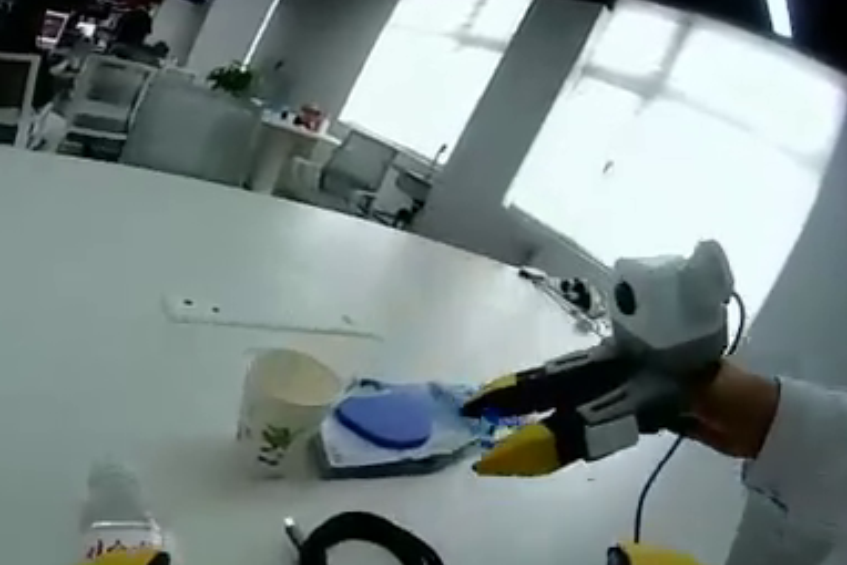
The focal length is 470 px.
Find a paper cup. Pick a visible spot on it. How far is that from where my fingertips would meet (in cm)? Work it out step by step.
Where the fingertips would meet: pixel (380, 529), depth ≈ 12.4 cm
Paper cup: pixel (282, 415), depth ≈ 31.3 cm
Forward = object depth − fingertip depth = 31.3 − 12.4 = 18.9 cm
Right of the fingertips ≈ -7.1 cm
Down from the fingertips ≈ -0.5 cm
Distance = √(forward² + right² + down²) = √(18.9² + (-7.1)² + (-0.5)²) = 20.2 cm
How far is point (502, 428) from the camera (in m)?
0.562
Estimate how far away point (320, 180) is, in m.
3.145
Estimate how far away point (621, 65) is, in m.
2.283
